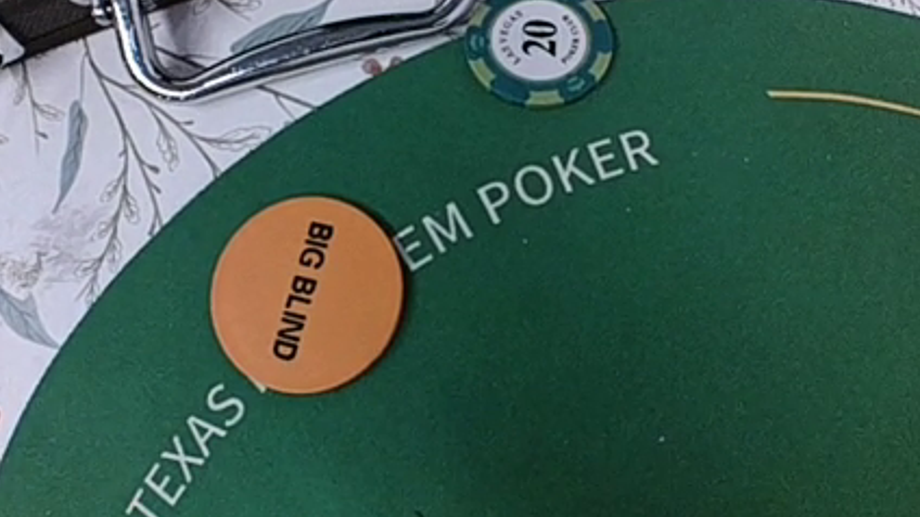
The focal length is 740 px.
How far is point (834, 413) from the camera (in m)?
0.17
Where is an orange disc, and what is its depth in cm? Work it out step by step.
Position in the image: (307, 276)
Edges: (307, 198), (307, 394)
Apparent size = 394 − 198 = 196 px
Actual size ≈ 4.8 cm
Depth = focal length × actual size / apparent size = 740 × 4.8 / 196 = 18.1 cm
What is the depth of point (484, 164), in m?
0.19
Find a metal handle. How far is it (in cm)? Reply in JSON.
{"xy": [307, 48], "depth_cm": 18.9}
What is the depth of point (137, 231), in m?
0.18
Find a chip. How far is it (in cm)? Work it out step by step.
Position in the image: (539, 42)
Edges: (465, 45), (615, 45)
Apparent size = 615 − 465 = 150 px
Actual size ≈ 4.0 cm
Depth = focal length × actual size / apparent size = 740 × 4.0 / 150 = 19.7 cm
